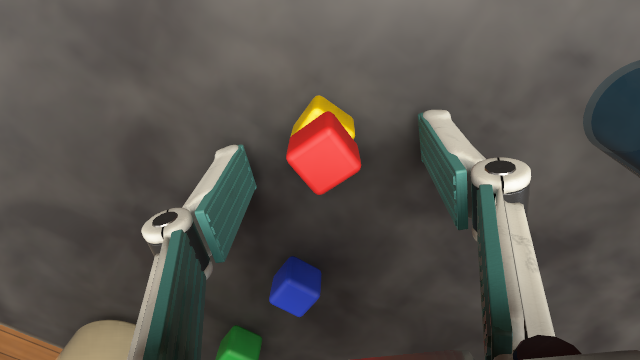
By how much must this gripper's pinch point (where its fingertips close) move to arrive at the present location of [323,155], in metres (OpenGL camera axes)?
(-0.004, 0.003, 0.030)

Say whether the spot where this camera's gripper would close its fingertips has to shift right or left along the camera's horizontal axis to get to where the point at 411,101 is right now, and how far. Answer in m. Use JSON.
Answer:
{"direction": "right", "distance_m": 0.036}

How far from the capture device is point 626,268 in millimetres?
217

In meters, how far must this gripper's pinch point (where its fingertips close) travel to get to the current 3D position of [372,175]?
0.03

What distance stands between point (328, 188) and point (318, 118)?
0.03 m

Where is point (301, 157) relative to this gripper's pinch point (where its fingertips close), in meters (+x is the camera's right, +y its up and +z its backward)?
(-0.012, 0.002, 0.030)

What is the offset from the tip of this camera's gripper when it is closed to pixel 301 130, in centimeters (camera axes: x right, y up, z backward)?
(-1.3, 1.4, 1.7)

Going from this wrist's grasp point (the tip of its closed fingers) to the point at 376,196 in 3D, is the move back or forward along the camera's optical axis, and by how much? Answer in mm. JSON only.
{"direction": "forward", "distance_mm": 28}

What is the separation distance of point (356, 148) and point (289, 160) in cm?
2.8

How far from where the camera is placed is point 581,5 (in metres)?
0.15

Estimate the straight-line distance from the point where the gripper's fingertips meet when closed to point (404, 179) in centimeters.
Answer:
4.4

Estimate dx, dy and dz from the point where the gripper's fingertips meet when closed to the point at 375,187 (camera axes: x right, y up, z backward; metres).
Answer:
(0.023, -0.010, -0.026)

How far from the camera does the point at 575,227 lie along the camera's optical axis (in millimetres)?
205

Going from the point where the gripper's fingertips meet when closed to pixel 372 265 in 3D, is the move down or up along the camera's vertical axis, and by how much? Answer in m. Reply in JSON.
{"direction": "down", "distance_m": 0.055}

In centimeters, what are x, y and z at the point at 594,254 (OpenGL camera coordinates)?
(15.0, -4.1, -21.3)

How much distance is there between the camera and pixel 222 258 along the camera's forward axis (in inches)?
5.75

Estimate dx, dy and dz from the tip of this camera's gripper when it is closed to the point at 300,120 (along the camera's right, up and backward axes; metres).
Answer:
(-0.014, 0.020, 0.002)

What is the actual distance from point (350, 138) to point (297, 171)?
26 millimetres

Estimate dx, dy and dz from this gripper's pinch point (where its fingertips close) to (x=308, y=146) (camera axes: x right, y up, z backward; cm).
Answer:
(-1.0, 0.6, 3.2)

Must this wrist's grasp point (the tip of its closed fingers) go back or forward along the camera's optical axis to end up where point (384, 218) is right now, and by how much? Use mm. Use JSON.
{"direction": "forward", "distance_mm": 35}
